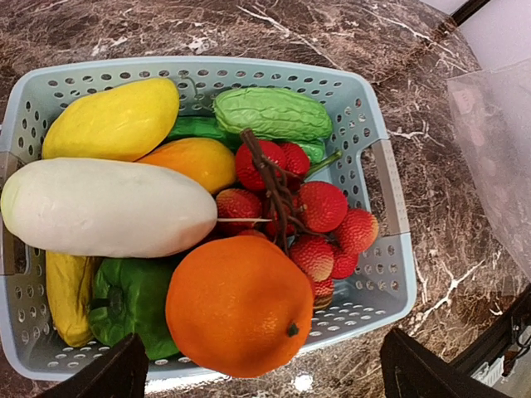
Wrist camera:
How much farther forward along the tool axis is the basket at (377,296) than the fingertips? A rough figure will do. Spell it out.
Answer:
eleven centimetres
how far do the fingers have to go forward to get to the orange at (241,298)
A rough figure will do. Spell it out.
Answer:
two centimetres
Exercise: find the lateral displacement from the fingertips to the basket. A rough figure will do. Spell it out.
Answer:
right by ten centimetres
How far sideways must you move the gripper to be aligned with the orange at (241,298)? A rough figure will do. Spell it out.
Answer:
left by one centimetre
